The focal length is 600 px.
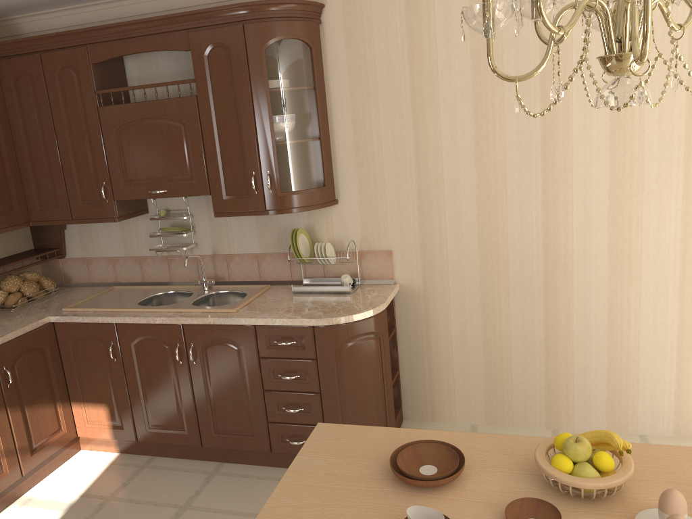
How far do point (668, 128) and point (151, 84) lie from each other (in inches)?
99.5

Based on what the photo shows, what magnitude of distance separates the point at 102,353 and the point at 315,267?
1.25m

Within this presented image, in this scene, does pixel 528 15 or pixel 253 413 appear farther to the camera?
pixel 253 413

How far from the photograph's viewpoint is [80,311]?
3.32 metres

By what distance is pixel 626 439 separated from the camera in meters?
3.10

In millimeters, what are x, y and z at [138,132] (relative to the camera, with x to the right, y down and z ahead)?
(-1101, -677, 3187)

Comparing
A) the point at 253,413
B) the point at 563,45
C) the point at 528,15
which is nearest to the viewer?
the point at 528,15

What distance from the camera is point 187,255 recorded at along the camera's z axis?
363cm

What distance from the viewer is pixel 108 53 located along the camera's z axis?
123 inches

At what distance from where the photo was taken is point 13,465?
119 inches

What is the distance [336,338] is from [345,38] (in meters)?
1.52

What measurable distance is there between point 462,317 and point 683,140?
1349 mm

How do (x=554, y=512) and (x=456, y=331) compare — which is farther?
(x=456, y=331)

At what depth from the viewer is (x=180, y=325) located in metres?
3.06

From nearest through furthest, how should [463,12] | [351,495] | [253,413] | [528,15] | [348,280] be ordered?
1. [463,12]
2. [528,15]
3. [351,495]
4. [253,413]
5. [348,280]

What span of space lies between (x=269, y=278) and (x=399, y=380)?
37.6 inches

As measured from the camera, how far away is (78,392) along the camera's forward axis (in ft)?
11.0

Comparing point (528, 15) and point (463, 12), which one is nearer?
point (463, 12)

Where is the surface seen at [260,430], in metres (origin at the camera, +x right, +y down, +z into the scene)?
(-0.44, 0.87, 3.07)

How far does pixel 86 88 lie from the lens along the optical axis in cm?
321

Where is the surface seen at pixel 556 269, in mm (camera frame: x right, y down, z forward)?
(1069, 53, 3044)

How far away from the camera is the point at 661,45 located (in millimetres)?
2677

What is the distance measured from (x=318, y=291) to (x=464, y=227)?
844 millimetres
